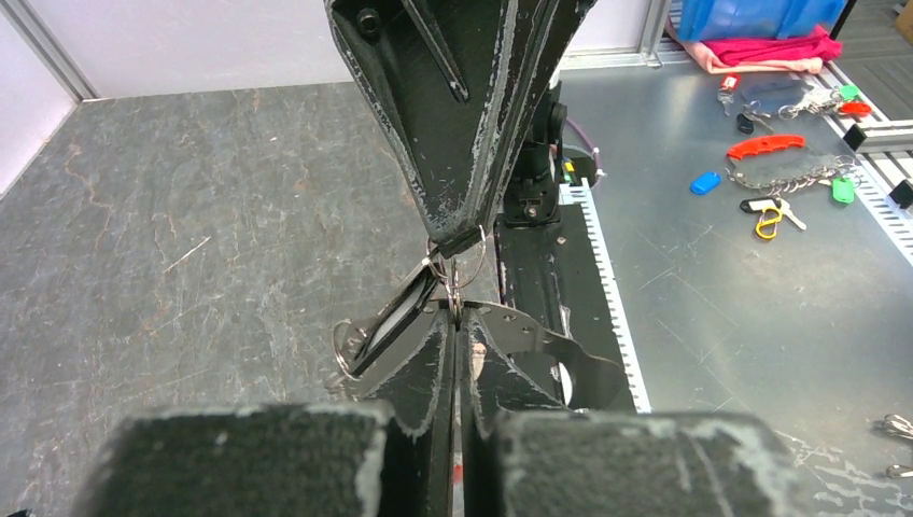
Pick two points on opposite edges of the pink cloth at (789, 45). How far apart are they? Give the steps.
Physical span ≈ 21.5 cm
Opposite edges: (711, 50), (840, 42)
Span in the image = sqrt((840 - 711)^2 + (50 - 42)^2) = 129 px
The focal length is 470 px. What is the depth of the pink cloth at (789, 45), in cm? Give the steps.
Distance from the camera = focal length * physical span / span in the image = 470 * 21.5 / 129 = 78.3 cm
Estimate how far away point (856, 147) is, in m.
0.638
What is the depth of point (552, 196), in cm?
60.1
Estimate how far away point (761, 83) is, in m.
0.745
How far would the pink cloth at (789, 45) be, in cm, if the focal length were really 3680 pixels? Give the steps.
Distance from the camera = focal length * physical span / span in the image = 3680 * 21.5 / 129 = 613.3 cm
